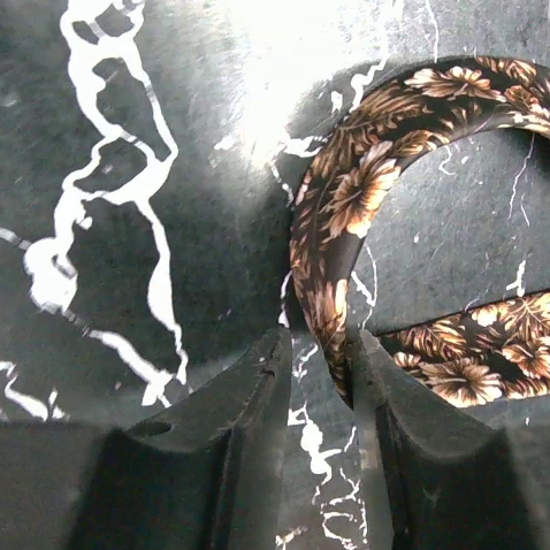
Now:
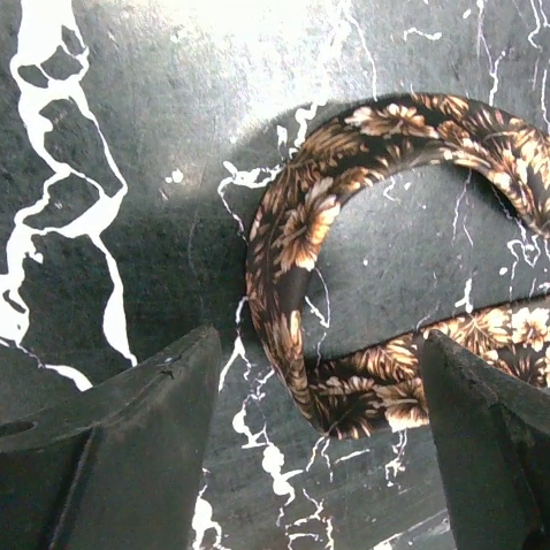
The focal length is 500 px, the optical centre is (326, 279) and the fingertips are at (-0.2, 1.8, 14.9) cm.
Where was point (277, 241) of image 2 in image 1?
[327, 206]
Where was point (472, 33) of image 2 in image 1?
out of view
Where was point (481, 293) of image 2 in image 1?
[534, 277]
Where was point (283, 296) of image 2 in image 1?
[329, 264]
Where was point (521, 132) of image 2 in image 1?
out of view
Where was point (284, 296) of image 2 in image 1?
[331, 264]
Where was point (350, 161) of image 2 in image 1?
[411, 123]
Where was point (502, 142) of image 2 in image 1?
out of view
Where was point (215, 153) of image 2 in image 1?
[267, 119]
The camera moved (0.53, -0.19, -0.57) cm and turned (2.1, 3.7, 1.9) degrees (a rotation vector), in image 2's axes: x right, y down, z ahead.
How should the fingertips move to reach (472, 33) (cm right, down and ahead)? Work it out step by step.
Same point in image 1: out of view, so can't triangulate
Depth by eye ~ 15.5 cm
Right of the camera = (x - centre x) * depth / focal length = (472 - 326) * 15.5 / 500 = 4.5 cm
Down from the camera = (y - centre y) * depth / focal length = (33 - 279) * 15.5 / 500 = -7.6 cm
From the fingertips = (right, down, depth) - fingertips = (4.5, -7.6, 15.5) - (-0.2, 1.8, 14.9) = (4.7, -9.4, 0.6) cm
Between the fingers? no
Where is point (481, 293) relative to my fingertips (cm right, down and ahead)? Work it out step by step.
Same point in image 1: (534, 277)
Lens distortion: small, but the shift is too small to rely on once the turn is undone
Depth by eye ~ 20.7 cm
Right of the camera = (x - centre x) * depth / focal length = (481 - 326) * 20.7 / 500 = 6.4 cm
Down from the camera = (y - centre y) * depth / focal length = (293 - 279) * 20.7 / 500 = 0.6 cm
From the fingertips = (right, down, depth) - fingertips = (6.4, 0.6, 20.7) - (-0.2, 1.8, 14.9) = (6.6, -1.2, 5.8) cm
Between the fingers? no
